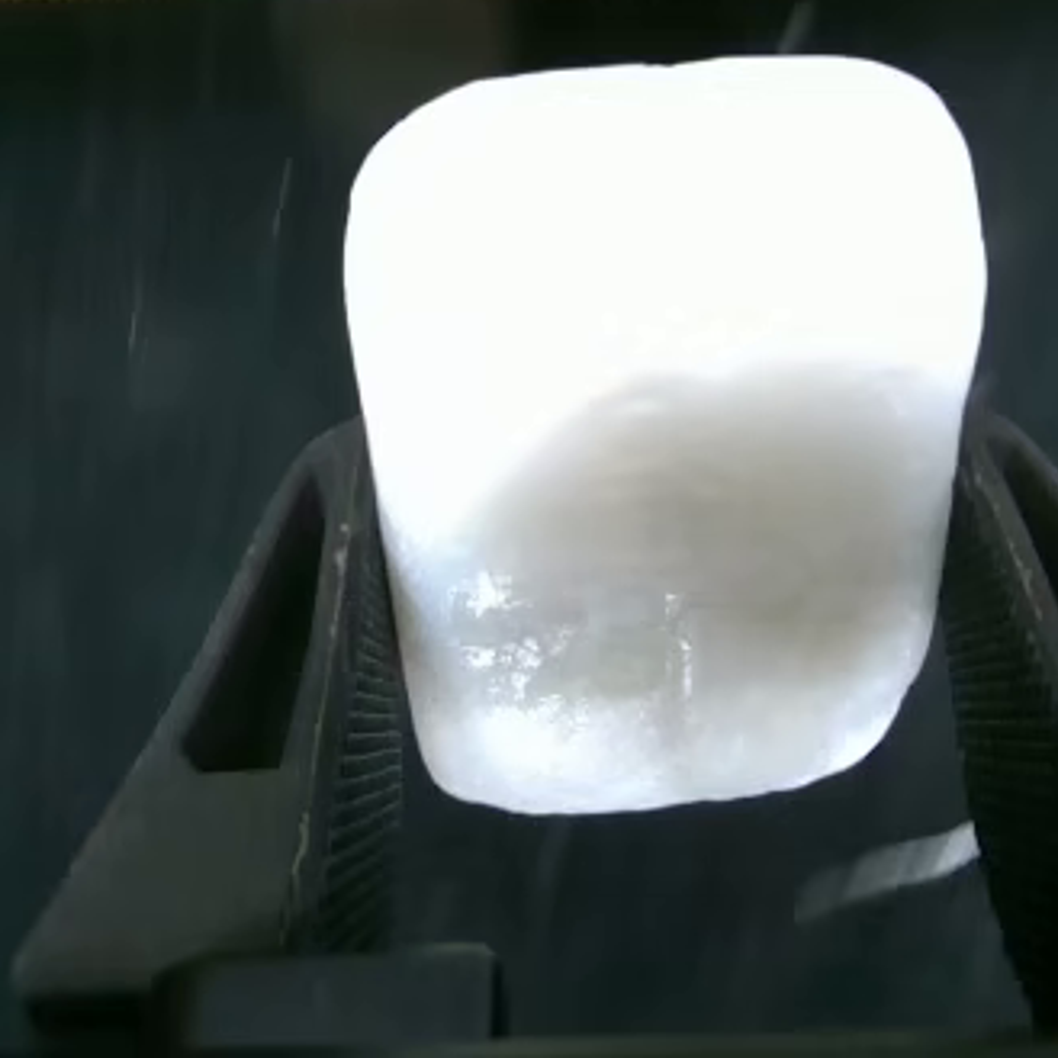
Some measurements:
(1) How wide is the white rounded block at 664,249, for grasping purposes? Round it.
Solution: To grasp the white rounded block at 664,249, the gripper must open about 6 centimetres.
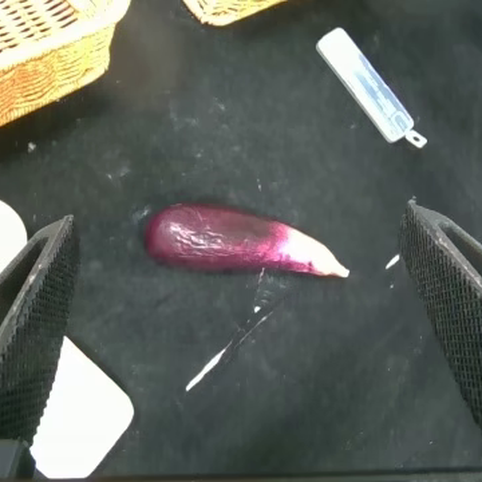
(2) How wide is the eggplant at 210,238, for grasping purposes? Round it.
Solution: To grasp the eggplant at 210,238, the gripper must open about 4 centimetres.
